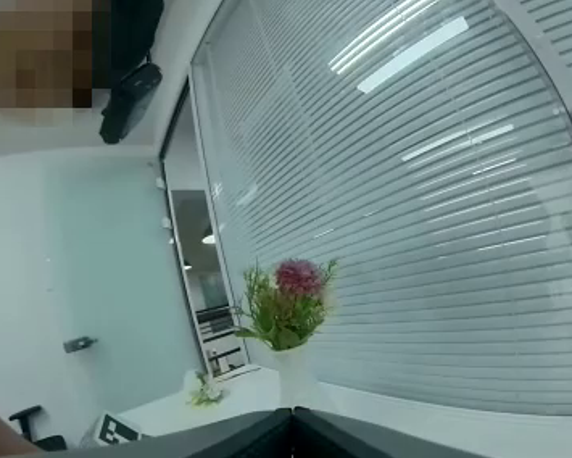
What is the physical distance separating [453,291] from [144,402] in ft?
6.363

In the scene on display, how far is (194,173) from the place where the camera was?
2.288 meters

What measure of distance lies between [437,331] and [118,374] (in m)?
1.880

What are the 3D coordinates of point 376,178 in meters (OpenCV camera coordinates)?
(0.188, -0.112, 0.503)

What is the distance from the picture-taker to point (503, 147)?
31.1 centimetres

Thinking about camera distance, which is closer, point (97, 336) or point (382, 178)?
point (382, 178)

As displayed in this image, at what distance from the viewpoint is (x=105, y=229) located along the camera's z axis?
5.213 feet

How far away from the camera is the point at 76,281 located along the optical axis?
1.361 m

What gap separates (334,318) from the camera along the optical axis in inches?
23.28

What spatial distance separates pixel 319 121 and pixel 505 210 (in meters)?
0.466

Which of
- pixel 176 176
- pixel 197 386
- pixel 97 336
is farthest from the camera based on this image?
pixel 176 176

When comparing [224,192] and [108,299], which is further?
[108,299]

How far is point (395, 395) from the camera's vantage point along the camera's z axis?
43.4 centimetres

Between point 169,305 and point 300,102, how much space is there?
1625 mm

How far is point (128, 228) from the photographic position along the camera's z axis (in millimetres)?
1687

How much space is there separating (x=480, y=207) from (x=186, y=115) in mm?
1817

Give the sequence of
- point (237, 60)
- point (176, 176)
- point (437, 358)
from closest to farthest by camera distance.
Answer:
point (437, 358)
point (237, 60)
point (176, 176)

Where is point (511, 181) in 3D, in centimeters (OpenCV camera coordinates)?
(34.8, -9.3, 30.3)

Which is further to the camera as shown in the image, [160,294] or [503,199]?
[160,294]

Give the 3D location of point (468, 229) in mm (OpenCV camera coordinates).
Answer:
(308, -11, 359)

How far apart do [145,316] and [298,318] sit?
1.673 meters

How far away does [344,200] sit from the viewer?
1.867 ft

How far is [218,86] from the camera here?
107.3 cm
